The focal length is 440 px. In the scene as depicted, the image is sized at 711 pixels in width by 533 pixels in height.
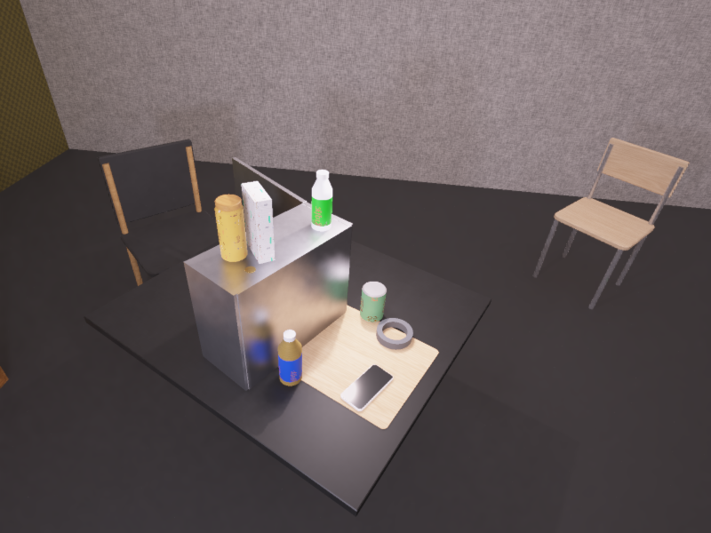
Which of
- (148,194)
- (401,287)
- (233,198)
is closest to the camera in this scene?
(233,198)

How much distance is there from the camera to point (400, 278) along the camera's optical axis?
156.2 centimetres

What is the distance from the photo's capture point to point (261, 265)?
40.77 inches

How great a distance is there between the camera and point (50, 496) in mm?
1597

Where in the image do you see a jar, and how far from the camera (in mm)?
(231, 227), 975 mm

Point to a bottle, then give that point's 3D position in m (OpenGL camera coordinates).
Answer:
[290,359], at (-0.162, -0.231, -1.096)

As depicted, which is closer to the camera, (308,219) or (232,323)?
(232,323)

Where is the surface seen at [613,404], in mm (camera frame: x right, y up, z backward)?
(1226, -656, -2093)

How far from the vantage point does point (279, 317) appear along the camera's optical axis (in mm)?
1111

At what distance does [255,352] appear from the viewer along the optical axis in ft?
3.578

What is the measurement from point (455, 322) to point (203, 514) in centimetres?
113.6

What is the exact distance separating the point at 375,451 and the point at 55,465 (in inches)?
55.23

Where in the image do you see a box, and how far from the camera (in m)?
(259, 221), 0.972 m

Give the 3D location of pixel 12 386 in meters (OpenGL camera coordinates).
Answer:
(-1.518, -0.533, -1.952)

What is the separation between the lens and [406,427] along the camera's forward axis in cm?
108.3

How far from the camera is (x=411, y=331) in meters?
1.314

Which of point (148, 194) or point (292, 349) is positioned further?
point (148, 194)

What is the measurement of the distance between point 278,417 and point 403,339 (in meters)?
0.416

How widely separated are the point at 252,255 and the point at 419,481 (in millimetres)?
1207

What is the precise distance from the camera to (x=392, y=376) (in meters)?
1.195
